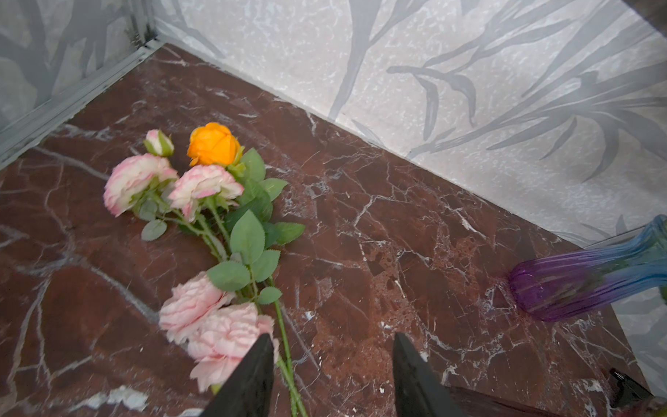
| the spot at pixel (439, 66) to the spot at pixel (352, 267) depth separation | 2.7 inches |
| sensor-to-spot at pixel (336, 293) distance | 13.5 inches |
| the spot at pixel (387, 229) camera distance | 17.2 inches |
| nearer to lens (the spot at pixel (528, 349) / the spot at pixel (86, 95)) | The spot at pixel (86, 95) |
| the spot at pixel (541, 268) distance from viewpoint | 17.6 inches |
